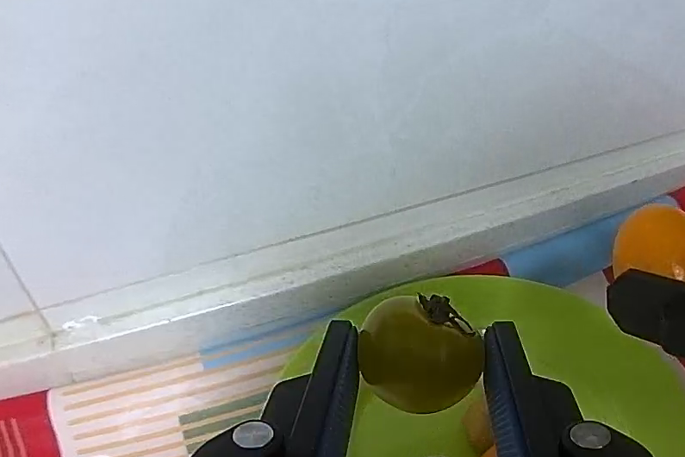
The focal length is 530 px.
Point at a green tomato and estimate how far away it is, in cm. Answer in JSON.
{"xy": [419, 353], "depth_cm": 10.4}
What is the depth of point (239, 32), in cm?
20.1
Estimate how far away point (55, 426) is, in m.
0.222
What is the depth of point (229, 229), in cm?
25.6
